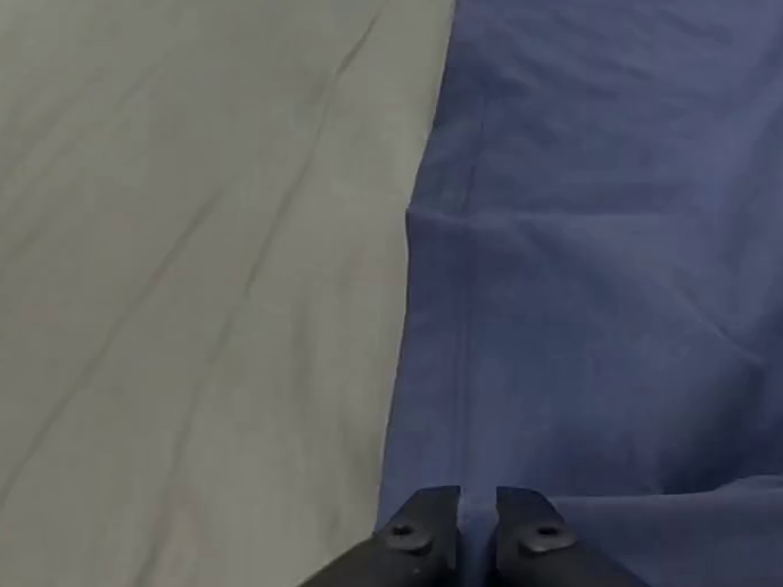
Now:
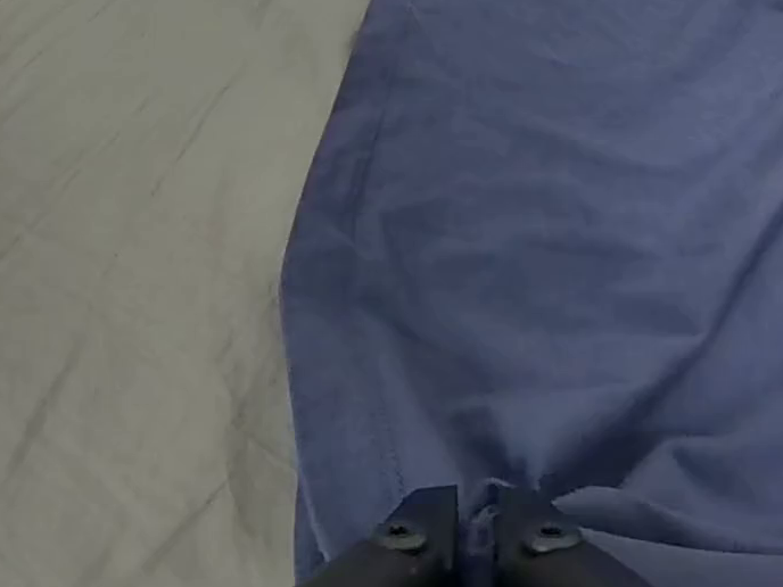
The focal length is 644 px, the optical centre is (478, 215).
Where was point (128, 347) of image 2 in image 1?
[220, 539]
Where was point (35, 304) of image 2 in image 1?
[102, 485]
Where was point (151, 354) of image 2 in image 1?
[250, 547]
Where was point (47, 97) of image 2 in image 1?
[77, 213]
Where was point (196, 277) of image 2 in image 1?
[287, 451]
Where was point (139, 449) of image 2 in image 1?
out of view
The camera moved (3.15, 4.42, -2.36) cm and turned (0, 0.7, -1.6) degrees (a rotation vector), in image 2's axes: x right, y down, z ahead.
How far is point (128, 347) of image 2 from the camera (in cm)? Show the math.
In image 1: (220, 539)
Lens distortion: too large to triangulate
Depth ≈ 17.0 cm
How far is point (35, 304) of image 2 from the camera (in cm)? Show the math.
In image 1: (102, 485)
Lens distortion: too large to triangulate
Depth ≈ 17.2 cm
